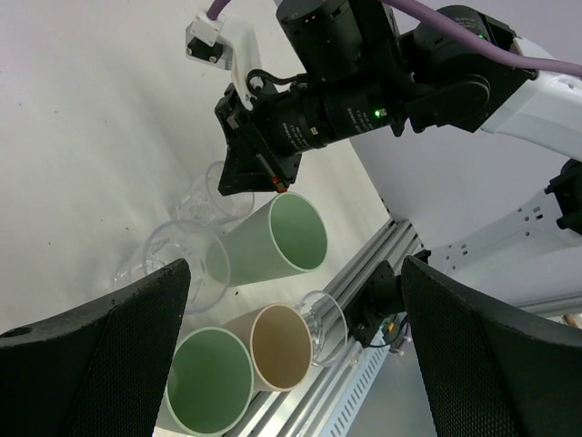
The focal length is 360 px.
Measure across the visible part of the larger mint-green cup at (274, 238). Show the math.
Actual size ≈ 7.7 cm
Endpoints: (267, 203), (282, 277)
Size in pixels = √((282 - 267)² + (277 - 203)²) = 76 px
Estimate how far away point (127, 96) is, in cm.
42.6
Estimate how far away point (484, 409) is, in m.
0.079
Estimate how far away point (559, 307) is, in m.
0.755
